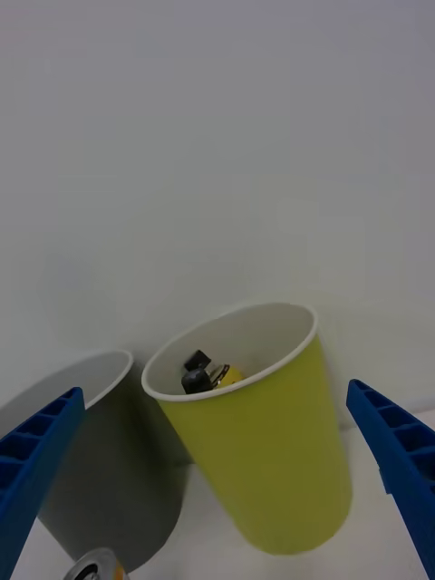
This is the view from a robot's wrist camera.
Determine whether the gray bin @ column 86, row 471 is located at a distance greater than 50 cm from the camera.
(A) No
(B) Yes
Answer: A
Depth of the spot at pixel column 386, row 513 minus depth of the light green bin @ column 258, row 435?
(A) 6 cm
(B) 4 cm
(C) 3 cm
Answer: A
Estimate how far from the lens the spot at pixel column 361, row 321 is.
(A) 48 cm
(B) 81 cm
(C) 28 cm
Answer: A
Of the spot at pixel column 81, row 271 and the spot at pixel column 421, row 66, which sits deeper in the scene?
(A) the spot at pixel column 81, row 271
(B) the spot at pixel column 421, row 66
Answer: A
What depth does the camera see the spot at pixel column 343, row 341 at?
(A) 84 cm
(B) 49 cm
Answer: B
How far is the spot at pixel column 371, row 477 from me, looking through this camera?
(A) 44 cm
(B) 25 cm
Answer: A
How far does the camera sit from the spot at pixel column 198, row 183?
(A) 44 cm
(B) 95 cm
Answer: A
